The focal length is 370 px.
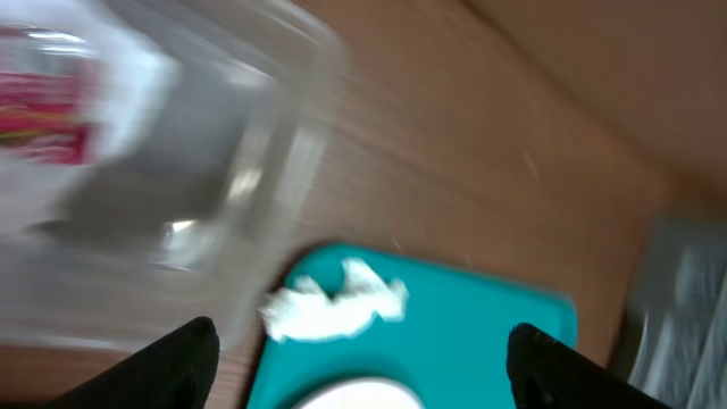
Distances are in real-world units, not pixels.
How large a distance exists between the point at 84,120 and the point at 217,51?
0.097 meters

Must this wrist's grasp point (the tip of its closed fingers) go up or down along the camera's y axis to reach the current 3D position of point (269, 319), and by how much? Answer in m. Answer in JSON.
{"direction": "down", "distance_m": 0.056}

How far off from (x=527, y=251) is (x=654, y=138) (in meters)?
0.265

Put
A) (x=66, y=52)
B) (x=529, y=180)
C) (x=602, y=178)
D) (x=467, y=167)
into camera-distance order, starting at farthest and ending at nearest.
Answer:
1. (x=602, y=178)
2. (x=529, y=180)
3. (x=467, y=167)
4. (x=66, y=52)

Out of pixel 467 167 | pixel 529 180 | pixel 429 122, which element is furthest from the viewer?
pixel 529 180

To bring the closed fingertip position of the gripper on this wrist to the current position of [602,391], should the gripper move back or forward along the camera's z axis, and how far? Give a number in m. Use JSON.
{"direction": "back", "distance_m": 0.035}

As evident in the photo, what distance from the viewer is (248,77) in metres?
0.275

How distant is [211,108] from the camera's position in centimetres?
26.7

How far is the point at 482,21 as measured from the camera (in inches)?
14.51

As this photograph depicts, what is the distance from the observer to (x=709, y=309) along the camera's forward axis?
47.8 centimetres

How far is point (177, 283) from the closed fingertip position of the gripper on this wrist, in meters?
0.221

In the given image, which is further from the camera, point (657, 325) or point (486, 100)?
point (657, 325)

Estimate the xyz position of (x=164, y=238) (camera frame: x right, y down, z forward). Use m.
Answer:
(-0.143, 0.023, 0.262)

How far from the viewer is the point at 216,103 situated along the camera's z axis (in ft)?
0.877

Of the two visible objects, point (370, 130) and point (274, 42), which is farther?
point (370, 130)

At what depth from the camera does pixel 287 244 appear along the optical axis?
307 mm

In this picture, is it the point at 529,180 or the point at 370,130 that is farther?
the point at 529,180

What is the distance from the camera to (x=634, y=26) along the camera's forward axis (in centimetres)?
31.9

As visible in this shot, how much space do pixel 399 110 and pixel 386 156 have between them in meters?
0.043

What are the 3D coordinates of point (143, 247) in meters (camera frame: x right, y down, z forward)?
(-0.155, 0.029, 0.257)

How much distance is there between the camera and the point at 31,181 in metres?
0.224

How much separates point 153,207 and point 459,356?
34.0cm

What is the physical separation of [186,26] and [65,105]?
91 millimetres

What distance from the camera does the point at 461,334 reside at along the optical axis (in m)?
0.408

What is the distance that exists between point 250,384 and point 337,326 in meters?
0.087

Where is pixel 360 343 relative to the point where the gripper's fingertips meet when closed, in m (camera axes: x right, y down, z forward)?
(-0.003, 0.096, 0.253)

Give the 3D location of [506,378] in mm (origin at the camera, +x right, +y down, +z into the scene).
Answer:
(175, 214, 454)
